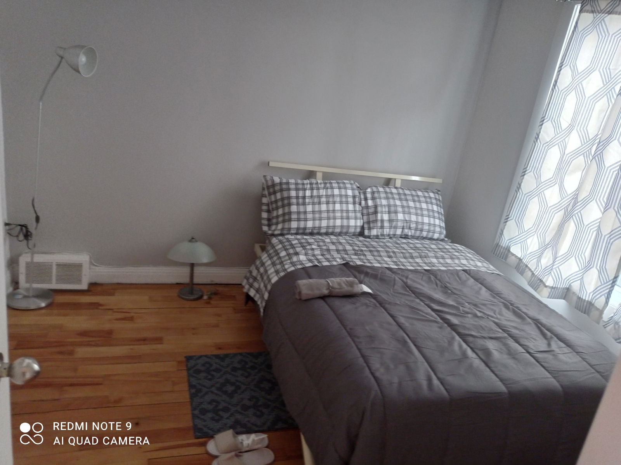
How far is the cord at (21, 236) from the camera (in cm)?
290.5
